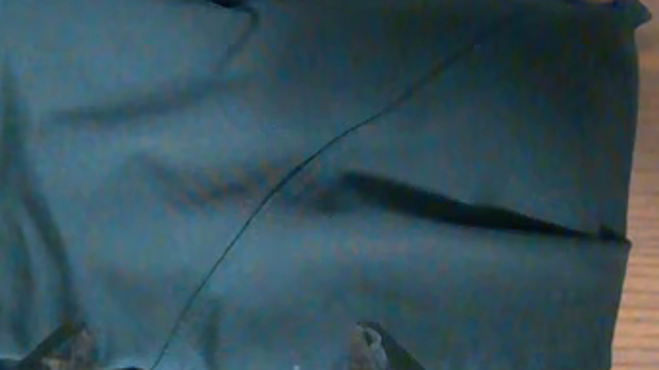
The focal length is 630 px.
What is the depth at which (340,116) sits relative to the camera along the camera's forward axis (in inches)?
7.77

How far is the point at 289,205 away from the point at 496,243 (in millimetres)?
66

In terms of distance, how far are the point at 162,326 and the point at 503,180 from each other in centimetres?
11.7

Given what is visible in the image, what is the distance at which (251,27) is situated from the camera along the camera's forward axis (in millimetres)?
191

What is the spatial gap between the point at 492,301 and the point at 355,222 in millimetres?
51

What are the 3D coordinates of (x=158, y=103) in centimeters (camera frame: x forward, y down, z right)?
(18.6, -2.5, -5.2)

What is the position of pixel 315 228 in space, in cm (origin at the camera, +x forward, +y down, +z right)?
(19.8, 1.3, -0.5)

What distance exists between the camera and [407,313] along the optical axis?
0.208 meters

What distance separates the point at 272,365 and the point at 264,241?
0.129ft

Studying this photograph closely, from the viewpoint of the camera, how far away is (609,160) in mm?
217

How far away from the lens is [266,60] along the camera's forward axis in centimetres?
19.2

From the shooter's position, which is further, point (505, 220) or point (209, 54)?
point (505, 220)

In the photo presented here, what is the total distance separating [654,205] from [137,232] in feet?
0.593

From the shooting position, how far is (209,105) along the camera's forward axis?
0.189 metres

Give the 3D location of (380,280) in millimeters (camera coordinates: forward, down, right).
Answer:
(204, 30, 15)

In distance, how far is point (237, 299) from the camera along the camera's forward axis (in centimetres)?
19.7

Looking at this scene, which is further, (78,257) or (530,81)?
(530,81)

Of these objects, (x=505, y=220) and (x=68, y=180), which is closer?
(x=68, y=180)

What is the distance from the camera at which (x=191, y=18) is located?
0.187 metres

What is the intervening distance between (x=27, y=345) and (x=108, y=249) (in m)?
0.038

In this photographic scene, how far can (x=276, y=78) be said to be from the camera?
0.630 ft
